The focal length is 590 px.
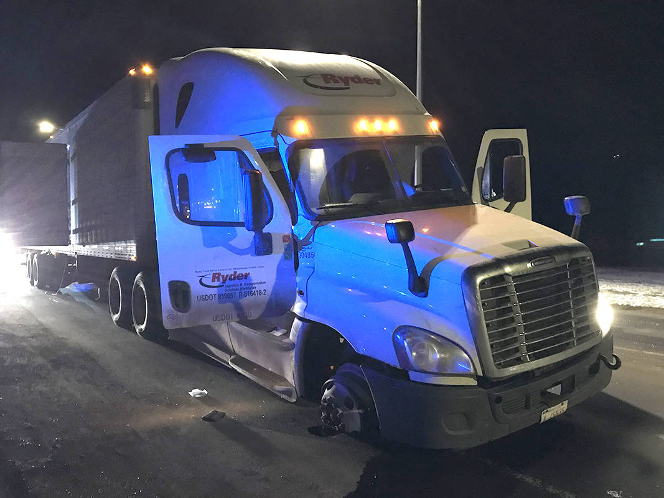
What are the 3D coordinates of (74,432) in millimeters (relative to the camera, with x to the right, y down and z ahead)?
(-2265, 1615, 5151)

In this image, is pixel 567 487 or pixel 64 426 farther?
pixel 64 426

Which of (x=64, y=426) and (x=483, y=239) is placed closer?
(x=483, y=239)

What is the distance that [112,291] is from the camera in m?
9.17

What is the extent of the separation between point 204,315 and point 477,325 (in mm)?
2430

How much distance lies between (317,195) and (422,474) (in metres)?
2.36

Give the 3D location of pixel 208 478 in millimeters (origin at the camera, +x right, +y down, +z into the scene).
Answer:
(-897, 1660, 4253)

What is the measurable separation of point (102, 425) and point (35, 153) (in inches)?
324

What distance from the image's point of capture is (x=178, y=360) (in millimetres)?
7526

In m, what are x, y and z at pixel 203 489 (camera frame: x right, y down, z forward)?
(-0.90, 1.67, 4.09)

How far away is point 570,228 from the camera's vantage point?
2812cm

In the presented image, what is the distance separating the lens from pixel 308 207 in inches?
196

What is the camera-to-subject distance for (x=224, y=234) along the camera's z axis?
512 cm

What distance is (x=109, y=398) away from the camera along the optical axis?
605 cm

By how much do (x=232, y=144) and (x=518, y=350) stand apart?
2773 mm

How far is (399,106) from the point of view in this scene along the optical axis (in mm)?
5916

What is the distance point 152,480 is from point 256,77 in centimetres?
367

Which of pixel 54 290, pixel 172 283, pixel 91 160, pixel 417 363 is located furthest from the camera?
pixel 54 290

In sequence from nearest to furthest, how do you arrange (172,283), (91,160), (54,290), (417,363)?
(417,363)
(172,283)
(91,160)
(54,290)

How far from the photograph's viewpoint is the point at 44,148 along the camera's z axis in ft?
38.4

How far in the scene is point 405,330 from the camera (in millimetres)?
4052

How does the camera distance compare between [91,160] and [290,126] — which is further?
[91,160]

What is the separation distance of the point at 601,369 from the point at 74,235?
9.86 m
